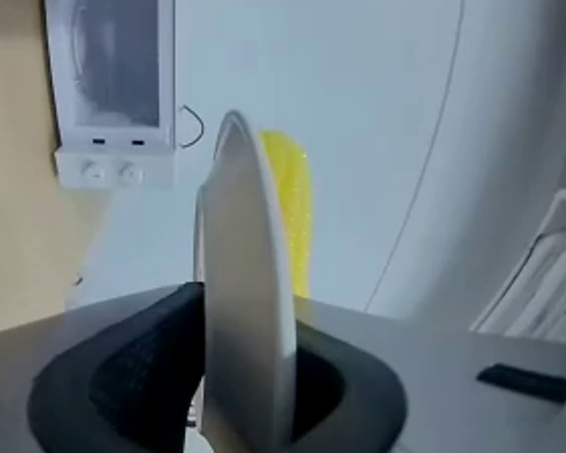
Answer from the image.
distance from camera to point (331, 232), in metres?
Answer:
1.514 m.
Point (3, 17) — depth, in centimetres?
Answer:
22.2 cm.
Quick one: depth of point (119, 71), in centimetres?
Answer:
43.0 cm.
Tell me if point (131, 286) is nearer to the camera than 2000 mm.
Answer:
Yes.
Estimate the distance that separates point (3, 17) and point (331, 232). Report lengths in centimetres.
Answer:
145.0 cm.
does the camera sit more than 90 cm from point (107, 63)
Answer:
No.
